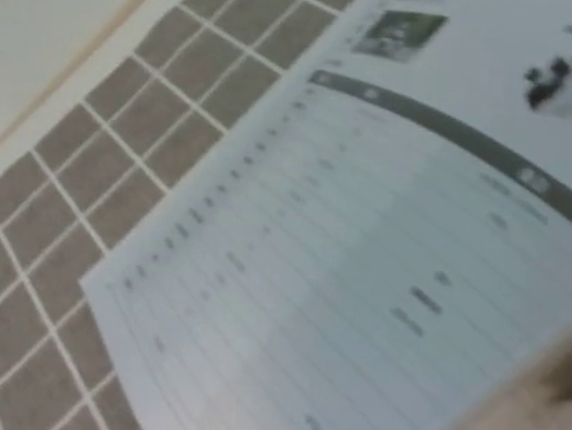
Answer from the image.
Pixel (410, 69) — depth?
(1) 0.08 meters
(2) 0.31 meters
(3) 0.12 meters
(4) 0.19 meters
(2) 0.31 meters
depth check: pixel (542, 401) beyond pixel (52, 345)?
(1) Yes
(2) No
(2) No
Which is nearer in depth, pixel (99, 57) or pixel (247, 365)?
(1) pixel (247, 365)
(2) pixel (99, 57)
(1) pixel (247, 365)
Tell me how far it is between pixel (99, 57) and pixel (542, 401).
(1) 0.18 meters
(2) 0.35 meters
(2) 0.35 meters
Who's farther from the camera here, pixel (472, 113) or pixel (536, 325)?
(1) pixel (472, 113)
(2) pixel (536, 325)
(1) pixel (472, 113)
